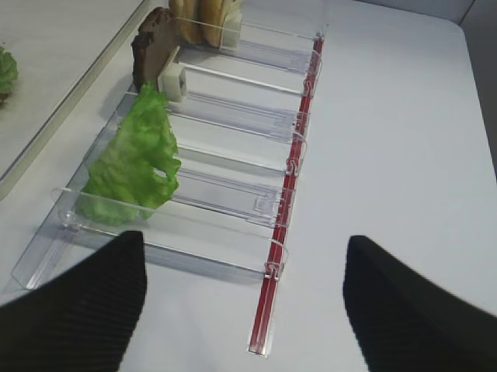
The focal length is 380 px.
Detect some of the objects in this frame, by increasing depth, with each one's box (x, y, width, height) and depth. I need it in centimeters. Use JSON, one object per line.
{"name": "green lettuce leaf", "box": [77, 83, 104, 142], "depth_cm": 28.0}
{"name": "bread slice", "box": [131, 7, 48, 84], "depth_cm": 33.7}
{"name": "white plastic clip", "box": [158, 63, 29, 39], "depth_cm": 36.6}
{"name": "green lettuce leaf", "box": [0, 46, 19, 49], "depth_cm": 37.0}
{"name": "clear acrylic rack", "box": [12, 0, 315, 355], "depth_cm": 39.5}
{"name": "bread slice", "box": [169, 0, 35, 44], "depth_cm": 39.8}
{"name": "white tray", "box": [0, 0, 148, 200], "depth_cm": 42.6}
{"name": "white plastic clip", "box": [221, 9, 21, 41], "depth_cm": 42.7}

